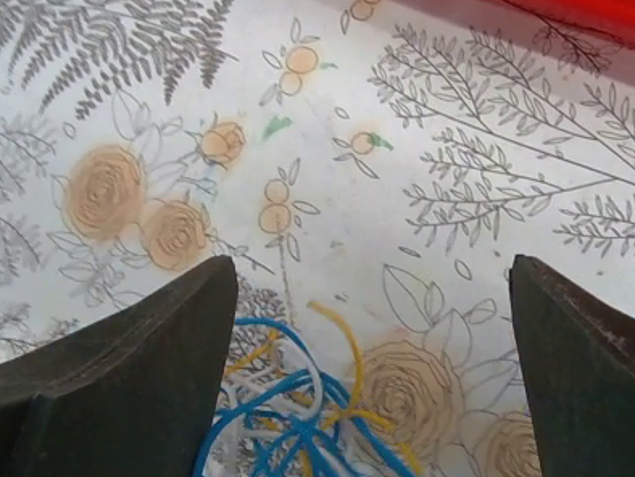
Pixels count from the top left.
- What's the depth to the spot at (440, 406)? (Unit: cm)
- 19.9 cm
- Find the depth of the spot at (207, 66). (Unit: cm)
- 25.4 cm
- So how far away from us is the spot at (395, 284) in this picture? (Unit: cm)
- 21.0 cm
